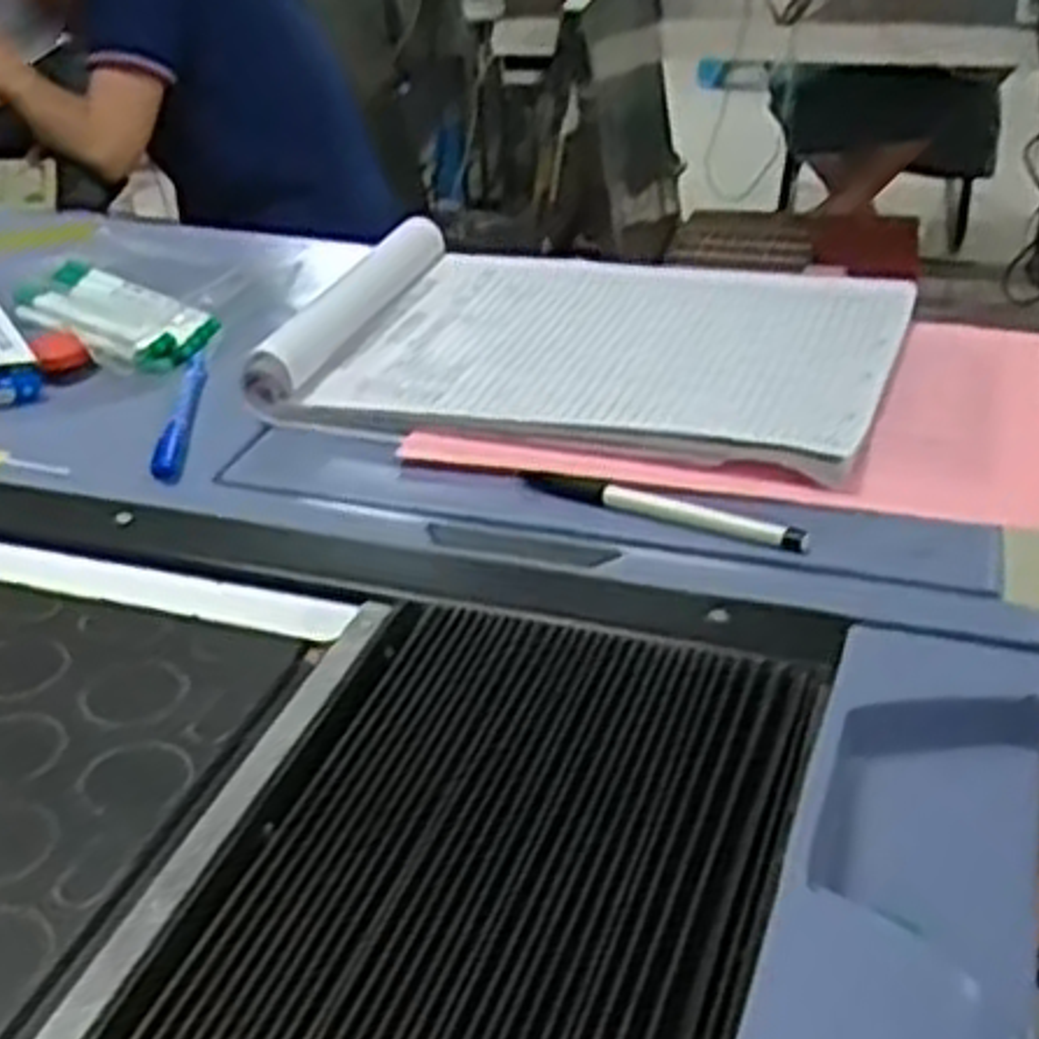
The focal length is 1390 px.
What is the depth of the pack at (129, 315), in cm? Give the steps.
Edge pixels: (22, 287), (194, 356)
True size ≈ 11.6 cm
Apparent size = √((194 − 22)² + (356 − 287)²) = 185 px
Distance from the camera = focal length × true size / apparent size = 1390 × 11.6 / 185 = 87.2 cm
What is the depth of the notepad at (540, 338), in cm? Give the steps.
Edge pixels: (256, 346), (879, 413)
True size ≈ 33.9 cm
Apparent size = √((879 − 256)² + (413 − 346)²) = 627 px
Distance from the camera = focal length × true size / apparent size = 1390 × 33.9 / 627 = 75.2 cm
